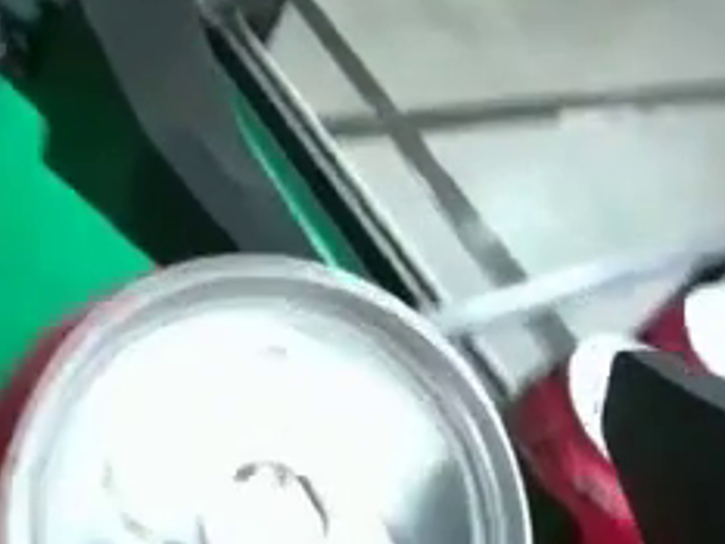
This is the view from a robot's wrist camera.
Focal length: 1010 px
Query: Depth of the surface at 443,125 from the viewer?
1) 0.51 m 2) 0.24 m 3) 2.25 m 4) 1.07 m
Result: 3)
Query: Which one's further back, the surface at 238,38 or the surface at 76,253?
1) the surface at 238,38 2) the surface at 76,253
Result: 1)
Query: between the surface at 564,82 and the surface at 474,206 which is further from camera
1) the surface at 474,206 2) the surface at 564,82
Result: 2)
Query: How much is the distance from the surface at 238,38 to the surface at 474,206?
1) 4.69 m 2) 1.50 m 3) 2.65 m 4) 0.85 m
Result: 2)
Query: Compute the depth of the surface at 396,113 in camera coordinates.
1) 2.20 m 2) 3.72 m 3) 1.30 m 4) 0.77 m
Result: 1)
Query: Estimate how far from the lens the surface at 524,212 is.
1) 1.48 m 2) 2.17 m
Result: 2)
